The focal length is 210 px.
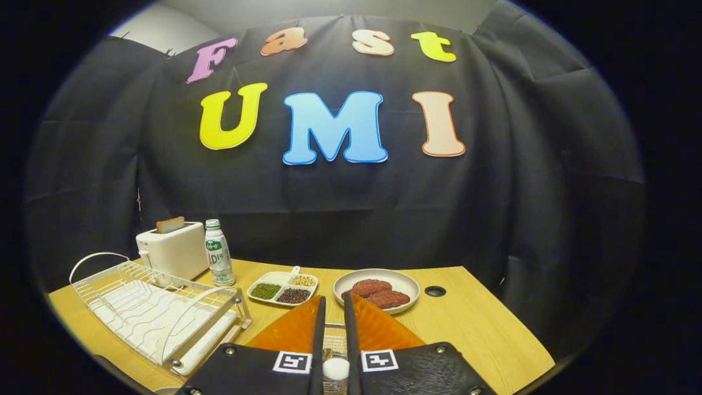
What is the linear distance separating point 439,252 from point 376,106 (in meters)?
0.650

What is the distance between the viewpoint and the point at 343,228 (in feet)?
2.352

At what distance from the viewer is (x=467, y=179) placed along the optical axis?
0.702 meters

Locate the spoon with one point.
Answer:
(336,369)

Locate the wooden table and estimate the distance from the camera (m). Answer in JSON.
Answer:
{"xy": [475, 328], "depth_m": 0.289}

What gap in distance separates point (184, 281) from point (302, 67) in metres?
0.907

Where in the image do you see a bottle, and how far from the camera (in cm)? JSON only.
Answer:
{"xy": [218, 252], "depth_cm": 43.7}

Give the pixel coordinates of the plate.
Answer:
(166,392)

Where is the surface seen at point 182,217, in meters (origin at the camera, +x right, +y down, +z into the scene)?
(-0.511, 0.060, 0.500)

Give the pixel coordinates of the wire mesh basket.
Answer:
(336, 342)

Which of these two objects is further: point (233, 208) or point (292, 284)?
point (233, 208)

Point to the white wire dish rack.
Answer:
(158, 307)

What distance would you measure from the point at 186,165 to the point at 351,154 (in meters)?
0.679

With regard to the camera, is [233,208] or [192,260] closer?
[192,260]

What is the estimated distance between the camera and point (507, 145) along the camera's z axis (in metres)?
0.655

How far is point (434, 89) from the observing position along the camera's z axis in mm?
711

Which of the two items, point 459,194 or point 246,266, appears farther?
point 459,194

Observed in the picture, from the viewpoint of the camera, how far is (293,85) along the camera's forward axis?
0.700 m

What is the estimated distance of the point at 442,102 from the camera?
0.705m

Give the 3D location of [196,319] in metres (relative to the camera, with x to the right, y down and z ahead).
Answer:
(-0.302, 0.270, 0.266)

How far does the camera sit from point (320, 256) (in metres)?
0.716

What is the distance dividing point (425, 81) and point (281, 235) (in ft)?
2.909

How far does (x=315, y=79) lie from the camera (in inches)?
27.65
